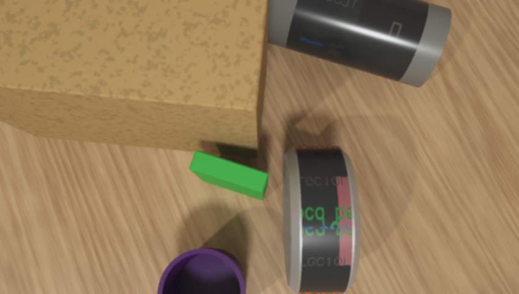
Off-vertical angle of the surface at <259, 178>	90 deg
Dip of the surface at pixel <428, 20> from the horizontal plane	6 deg
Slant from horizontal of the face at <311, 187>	17 deg
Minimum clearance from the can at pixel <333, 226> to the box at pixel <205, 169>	1.0 cm
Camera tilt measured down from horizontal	78 deg
